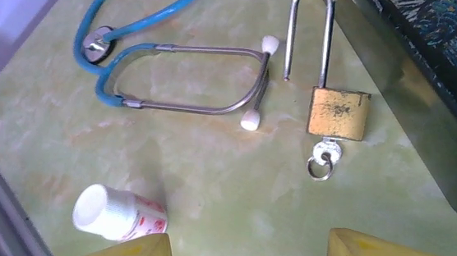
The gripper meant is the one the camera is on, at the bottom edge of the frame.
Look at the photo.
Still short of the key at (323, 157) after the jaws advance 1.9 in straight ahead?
yes

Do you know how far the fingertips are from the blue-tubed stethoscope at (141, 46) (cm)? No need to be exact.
It measures 25 cm.

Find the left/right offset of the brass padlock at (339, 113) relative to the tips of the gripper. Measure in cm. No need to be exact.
Approximately 5 cm right.

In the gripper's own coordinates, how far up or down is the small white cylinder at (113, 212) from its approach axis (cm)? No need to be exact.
It's 5 cm down in the gripper's frame.

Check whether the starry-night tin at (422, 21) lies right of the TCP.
yes

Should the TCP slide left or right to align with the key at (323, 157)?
For the key at (323, 157), it's right.

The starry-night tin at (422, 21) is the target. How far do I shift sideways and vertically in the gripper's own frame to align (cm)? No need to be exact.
Move 5 cm right and 6 cm up.

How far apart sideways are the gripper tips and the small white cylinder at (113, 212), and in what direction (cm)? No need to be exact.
It comes to 7 cm left.

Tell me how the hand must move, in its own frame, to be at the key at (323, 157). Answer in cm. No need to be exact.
Move 4 cm right, 2 cm down and 9 cm forward.

